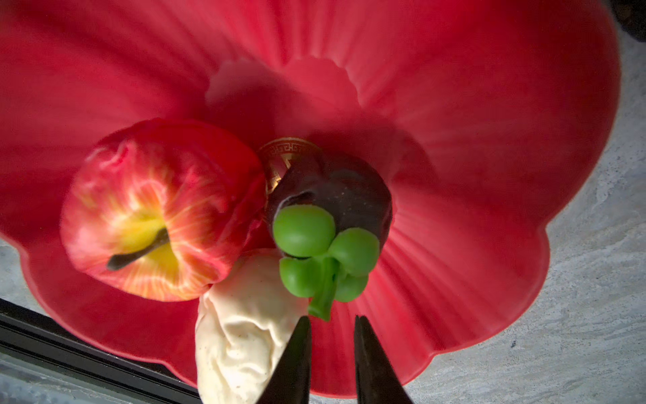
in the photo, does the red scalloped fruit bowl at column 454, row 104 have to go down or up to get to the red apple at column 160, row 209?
Down.
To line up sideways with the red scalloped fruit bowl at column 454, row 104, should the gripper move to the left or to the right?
Right.
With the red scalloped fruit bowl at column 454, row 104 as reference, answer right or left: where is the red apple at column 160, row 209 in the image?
Left.
